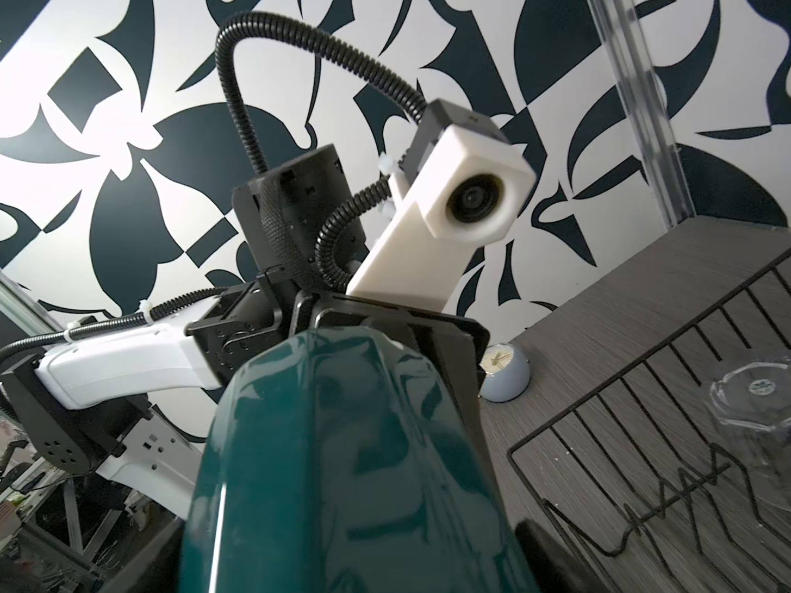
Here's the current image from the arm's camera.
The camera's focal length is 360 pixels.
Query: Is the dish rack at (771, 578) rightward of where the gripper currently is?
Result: Yes.
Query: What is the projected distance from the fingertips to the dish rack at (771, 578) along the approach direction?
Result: 0.09 m.
